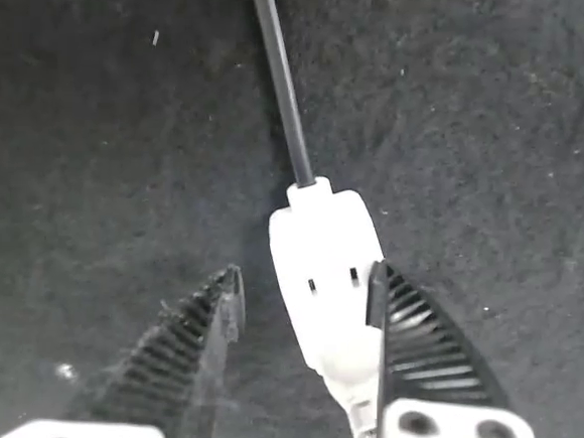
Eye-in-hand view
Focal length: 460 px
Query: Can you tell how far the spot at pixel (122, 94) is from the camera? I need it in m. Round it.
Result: 0.12 metres
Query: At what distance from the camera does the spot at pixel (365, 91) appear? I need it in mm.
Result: 121 millimetres
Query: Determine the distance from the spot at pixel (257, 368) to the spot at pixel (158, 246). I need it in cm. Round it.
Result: 6 centimetres
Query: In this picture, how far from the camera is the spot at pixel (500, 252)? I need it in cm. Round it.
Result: 15 centimetres
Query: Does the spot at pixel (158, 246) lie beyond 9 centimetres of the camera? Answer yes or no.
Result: yes
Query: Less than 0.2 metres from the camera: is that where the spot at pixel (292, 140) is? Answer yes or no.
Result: yes
